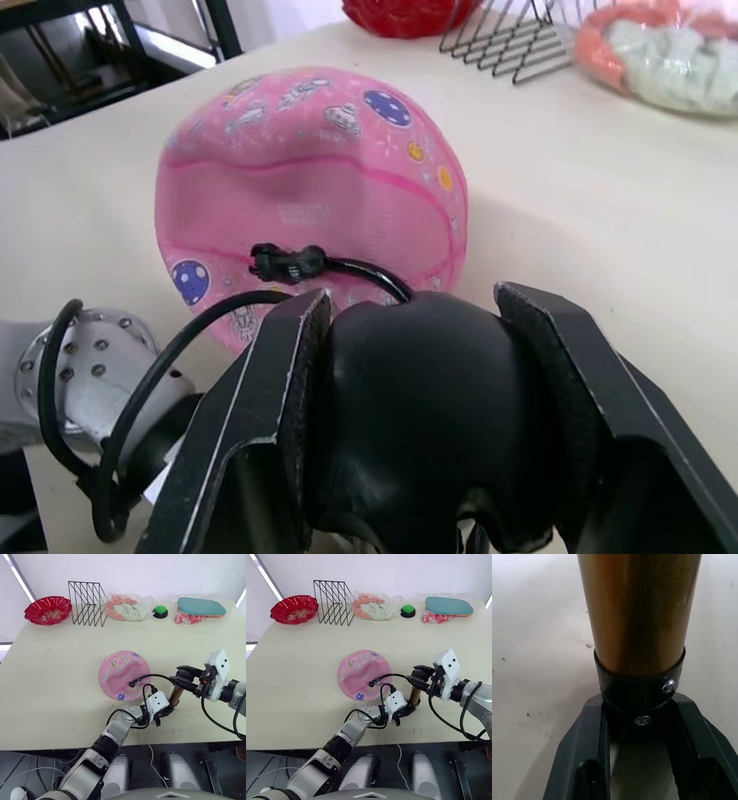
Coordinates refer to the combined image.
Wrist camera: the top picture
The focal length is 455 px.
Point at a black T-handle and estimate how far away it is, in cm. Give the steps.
Location: (421, 414)
Edge pixels: (310, 423), (554, 423)
Size in pixels = 554 - 310 = 244 px
Real size ≈ 3.6 cm
Distance from the camera = focal length × real size / size in pixels = 455 × 3.6 / 244 = 6.7 cm
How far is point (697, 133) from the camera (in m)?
0.439
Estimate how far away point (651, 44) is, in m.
0.465
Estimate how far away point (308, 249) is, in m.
0.200
